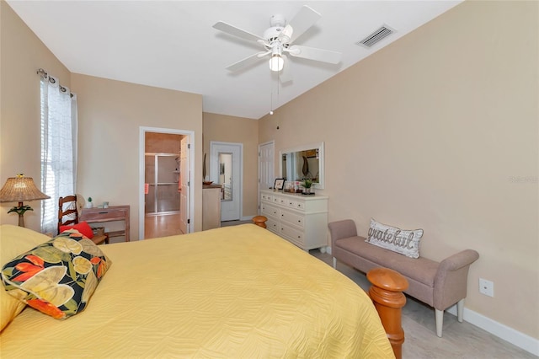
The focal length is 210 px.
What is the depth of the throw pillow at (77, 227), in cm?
233.4
